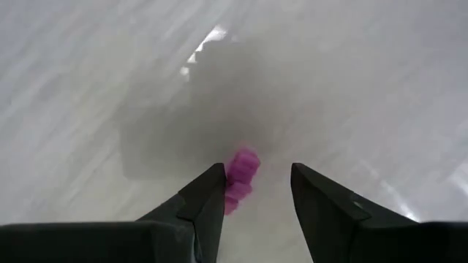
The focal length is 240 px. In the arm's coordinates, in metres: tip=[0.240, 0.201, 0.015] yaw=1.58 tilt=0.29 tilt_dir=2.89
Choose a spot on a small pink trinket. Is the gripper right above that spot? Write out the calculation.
Small pink trinket: pixel (240, 175)
Spot straight below the gripper: (257, 175)
Gap right in the picture ≈ -0.008 m
Gap up in the picture ≈ 0.000 m
Picture right, in the arm's axes = (cos(yaw), sin(yaw)) = (cos(1.58), sin(1.58)) = (-0.009, 1.000)
Picture up, in the arm's axes = (-sin(yaw), cos(yaw)) = (-1.000, -0.009)
Move = gap right · picture right + gap up · picture up = -0.008 · (-0.009, 1.000) + 0.000 · (-1.000, -0.009) = (0.000, -0.008) m
New position = tip + move = (0.240, 0.201) + (0.000, -0.008) = (0.240, 0.193) m
Distance to move = √(0.000² + (-0.008)²) = 0.008 m
Lined up (within 0.02 m)? 0.008 < 0.02, so yes
